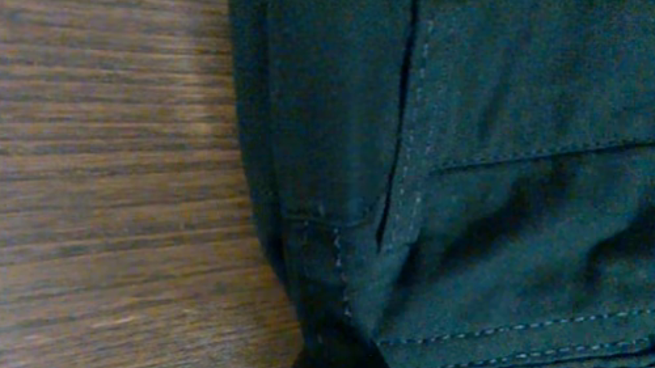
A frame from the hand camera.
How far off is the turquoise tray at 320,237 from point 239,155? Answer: not found
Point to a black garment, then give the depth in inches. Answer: 552,163, 5.0 in
